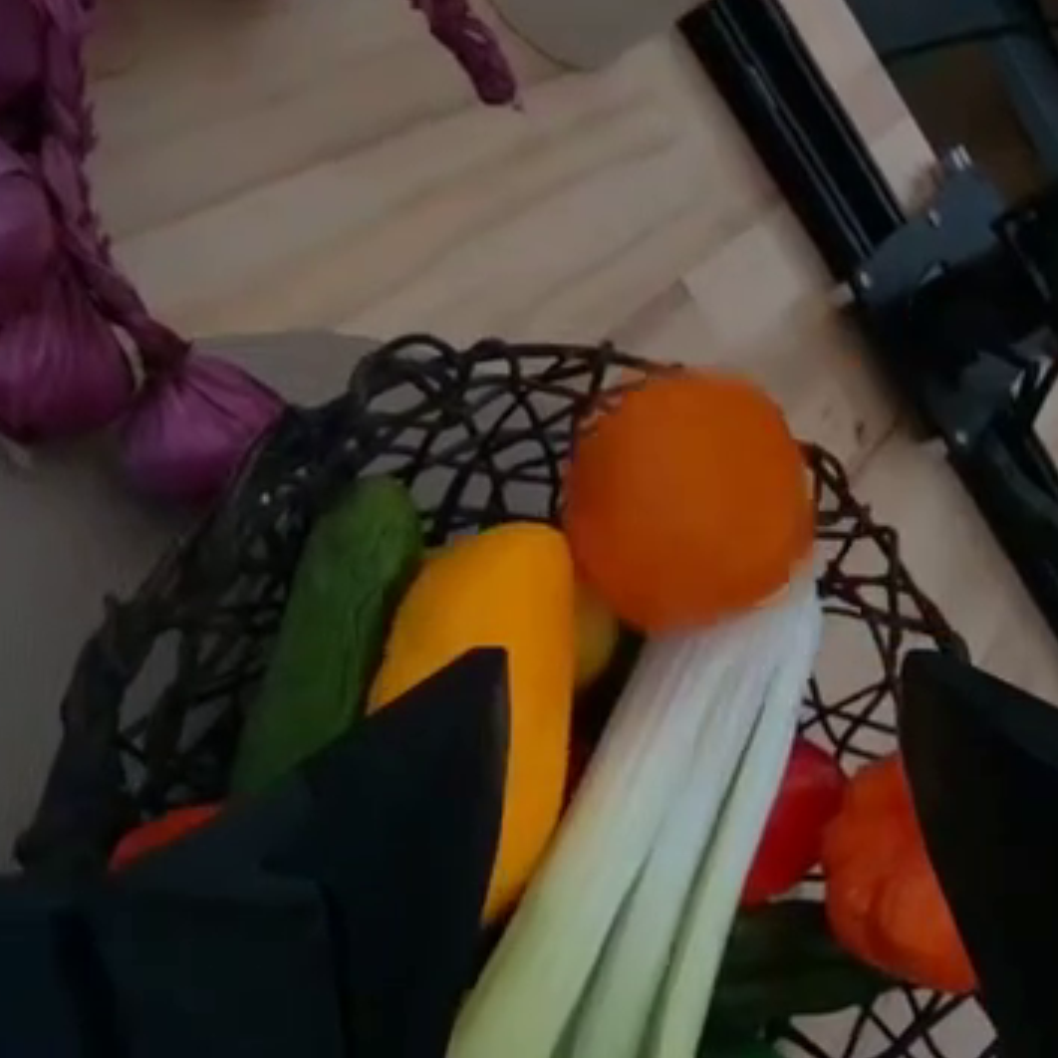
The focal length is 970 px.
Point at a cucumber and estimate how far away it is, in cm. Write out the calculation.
Position in the image: (360, 557)
Endpoints: (283, 625), (378, 661)
Size in the image = √((378 - 283)² + (661 - 625)²) = 102 px
True size ≈ 2.8 cm
Distance from the camera = focal length × true size / size in the image = 970 × 2.8 / 102 = 26.6 cm
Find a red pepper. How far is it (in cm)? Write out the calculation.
Position in the image: (805, 811)
Endpoints: (773, 897), (825, 751)
Size in the image = √((825 - 773)² + (897 - 751)²) = 155 px
True size ≈ 5.3 cm
Distance from the camera = focal length × true size / size in the image = 970 × 5.3 / 155 = 33.2 cm
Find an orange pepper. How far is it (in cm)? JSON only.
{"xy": [892, 916], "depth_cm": 29.0}
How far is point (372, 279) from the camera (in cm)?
37.3
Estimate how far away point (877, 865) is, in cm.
29.9
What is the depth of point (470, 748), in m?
0.09
